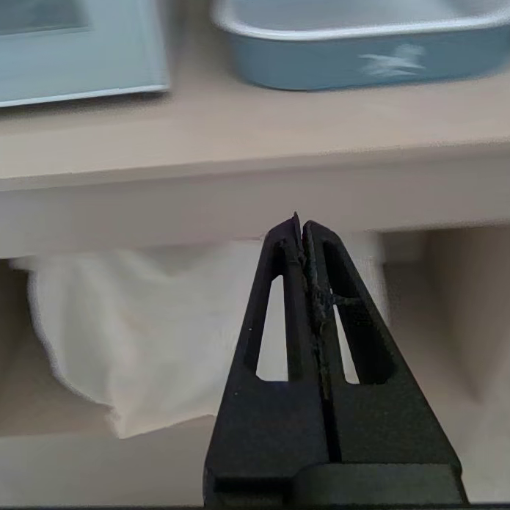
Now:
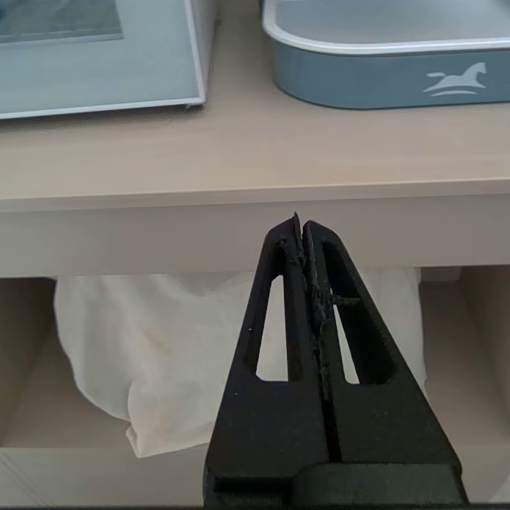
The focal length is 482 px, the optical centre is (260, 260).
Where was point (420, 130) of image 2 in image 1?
[362, 106]
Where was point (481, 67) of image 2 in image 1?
[413, 49]
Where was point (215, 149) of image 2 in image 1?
[179, 129]
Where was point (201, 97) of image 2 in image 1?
[166, 85]
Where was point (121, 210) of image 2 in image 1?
[95, 187]
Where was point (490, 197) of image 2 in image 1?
[424, 161]
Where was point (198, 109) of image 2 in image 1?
[164, 95]
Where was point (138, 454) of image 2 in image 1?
[120, 435]
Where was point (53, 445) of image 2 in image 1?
[37, 431]
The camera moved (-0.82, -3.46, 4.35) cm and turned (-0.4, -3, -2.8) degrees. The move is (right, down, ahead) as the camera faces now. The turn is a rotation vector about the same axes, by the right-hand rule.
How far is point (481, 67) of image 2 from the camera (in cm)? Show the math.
In image 1: (413, 49)
Lens distortion: small
With the camera's turn undone = (413, 49) rotated by (0.4, 3, 2.8) degrees = (452, 49)
Disparity in x = 452 − 481 = -29 px
Pixels from centre = 452 − 260 = 192 px
Depth = (focal length × move right − pixels from centre × move ahead) ÷ disparity = (482 × (-0.82) − 192 × 4.35) ÷ (-29) = (-395.24 − 835.2) ÷ (-29) = -1230.44 ÷ (-29) = 42.4 cm
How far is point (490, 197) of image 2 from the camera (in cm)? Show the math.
In image 1: (424, 161)
Lens distortion: small
With the camera's turn undone = (424, 161) rotated by (0.4, 3, 2.8) degrees = (458, 164)
Disparity in y = 164 − 197 = -33 px
Pixels from centre = 164 − 260 = -96 px
Depth = (focal length × move down − pixels from centre × move ahead) ÷ disparity = (482 × (-3.46) − (-96) × 4.35) ÷ (-33) = (-1667.72 − (-417.6)) ÷ (-33) = -1250.12 ÷ (-33) = 37.9 cm
